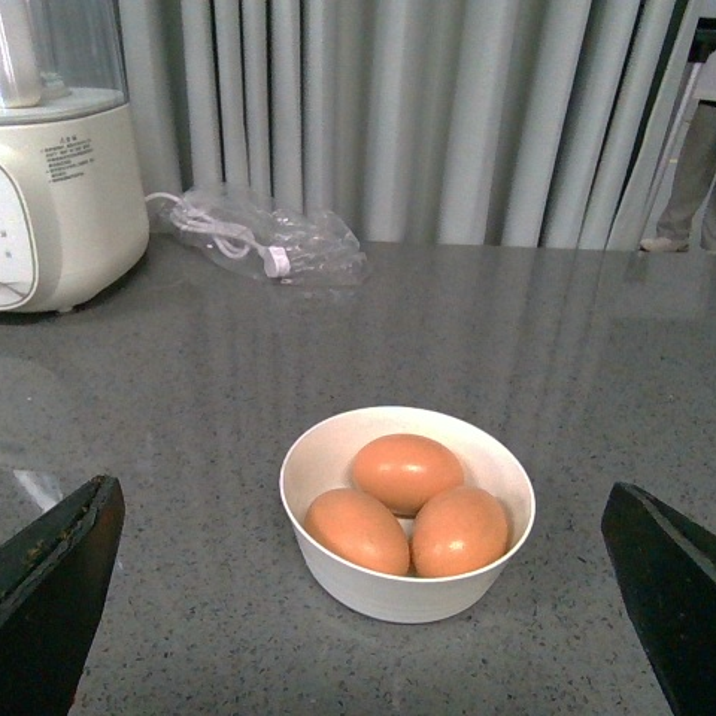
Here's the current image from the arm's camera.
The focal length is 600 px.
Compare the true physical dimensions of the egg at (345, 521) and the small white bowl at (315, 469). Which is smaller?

egg

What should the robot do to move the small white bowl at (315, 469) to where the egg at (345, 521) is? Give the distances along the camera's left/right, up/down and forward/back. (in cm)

1.3 right / 1.6 down / 4.2 back

